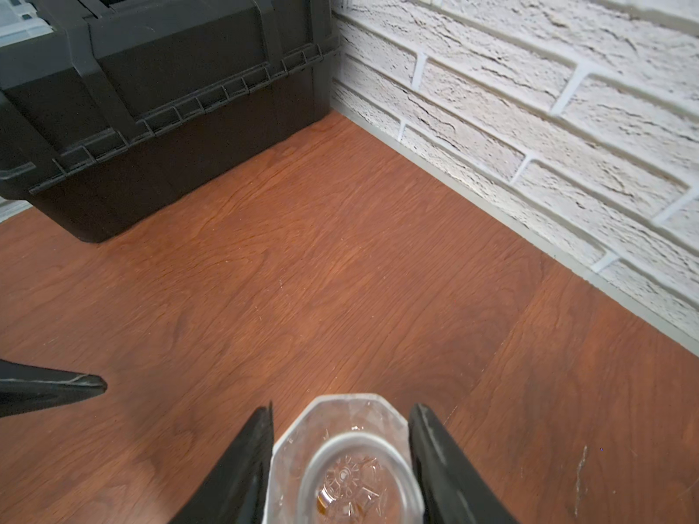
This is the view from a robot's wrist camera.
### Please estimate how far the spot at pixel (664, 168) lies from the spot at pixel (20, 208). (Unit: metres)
0.755 m

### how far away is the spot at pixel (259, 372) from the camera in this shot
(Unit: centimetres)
28.3 cm

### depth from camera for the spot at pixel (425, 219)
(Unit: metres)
0.395 m

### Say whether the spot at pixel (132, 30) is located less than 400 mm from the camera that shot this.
yes

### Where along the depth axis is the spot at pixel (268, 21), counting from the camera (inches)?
12.6 in

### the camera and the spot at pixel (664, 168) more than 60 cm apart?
no

